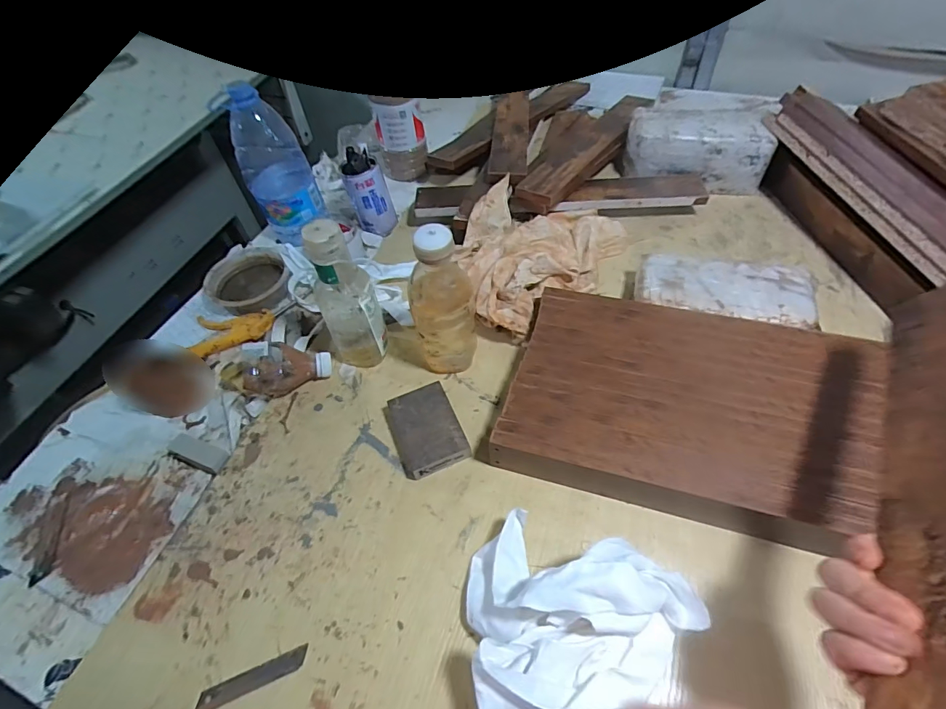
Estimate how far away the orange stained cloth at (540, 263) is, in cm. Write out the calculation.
Opposite edges: (465, 235), (596, 288)
Actual size ≈ 20.5 cm
Size in pixels = √((596 − 465)² + (288 − 235)²) = 141 px
Focal length ≈ 450 px
Depth = focal length × actual size ÷ size in pixels = 450 × 20.5 ÷ 141 = 65.4 cm
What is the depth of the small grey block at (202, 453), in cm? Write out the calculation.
Opposite edges: (171, 441), (225, 464)
Actual size ≈ 7.1 cm
Size in pixels = √((225 − 171)² + (464 − 441)²) = 59 px
Depth = focal length × actual size ÷ size in pixels = 450 × 7.1 ÷ 59 = 54.2 cm
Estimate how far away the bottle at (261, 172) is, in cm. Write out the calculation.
Opposite edges: (223, 87), (301, 244)
Actual size ≈ 27.5 cm
Size in pixels = √((301 − 223)² + (244 − 87)²) = 175 px
Depth = focal length × actual size ÷ size in pixels = 450 × 27.5 ÷ 175 = 70.7 cm
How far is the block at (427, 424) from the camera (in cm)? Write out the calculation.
Opposite edges: (410, 391), (441, 469)
Actual size ≈ 9.9 cm
Size in pixels = √((441 − 410)² + (469 − 391)²) = 84 px
Depth = focal length × actual size ÷ size in pixels = 450 × 9.9 ÷ 84 = 53.0 cm
